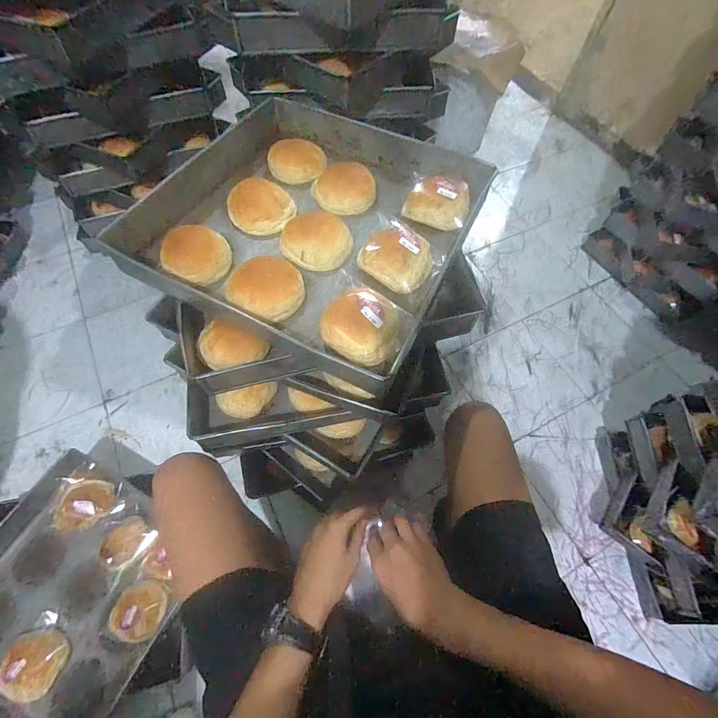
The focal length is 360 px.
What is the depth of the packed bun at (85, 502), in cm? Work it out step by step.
Endpoints: (58, 505), (114, 505)
True size ≈ 12.2 cm
Apparent size = 114 - 58 = 56 px
Depth = focal length · true size / apparent size = 360 · 12.2 / 56 = 78.4 cm
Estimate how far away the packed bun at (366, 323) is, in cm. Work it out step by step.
Endpoints: (318, 326), (402, 326)
True size ≈ 10.2 cm
Apparent size = 402 - 318 = 84 px
Depth = focal length · true size / apparent size = 360 · 10.2 / 84 = 43.7 cm
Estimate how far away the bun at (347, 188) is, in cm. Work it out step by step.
Endpoints: (311, 189), (376, 189)
True size ≈ 10.6 cm
Apparent size = 376 - 311 = 65 px
Depth = focal length · true size / apparent size = 360 · 10.6 / 65 = 58.7 cm
